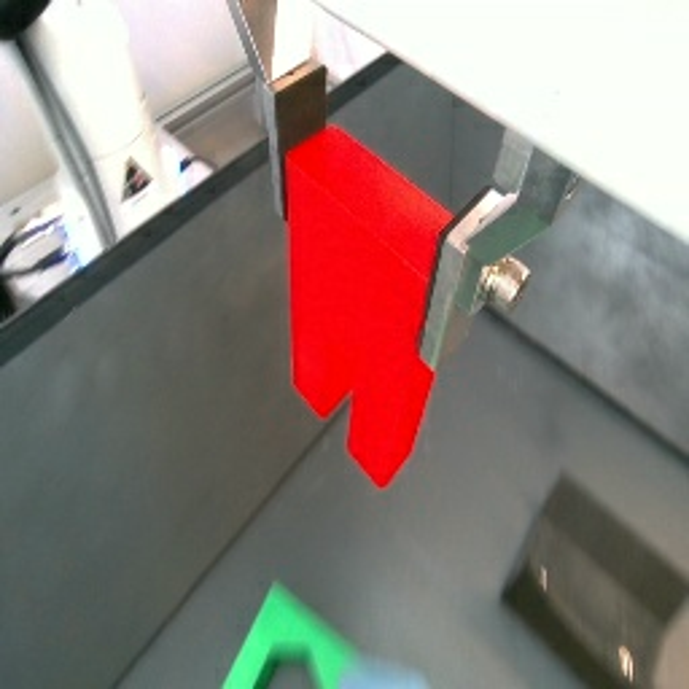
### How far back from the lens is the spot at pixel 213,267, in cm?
39.3 cm

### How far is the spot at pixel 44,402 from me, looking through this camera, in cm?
32.1 cm

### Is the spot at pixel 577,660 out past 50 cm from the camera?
no

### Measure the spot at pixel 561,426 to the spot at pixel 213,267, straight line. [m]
0.391 m

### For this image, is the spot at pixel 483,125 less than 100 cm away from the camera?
yes

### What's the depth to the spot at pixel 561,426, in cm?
46.6 cm

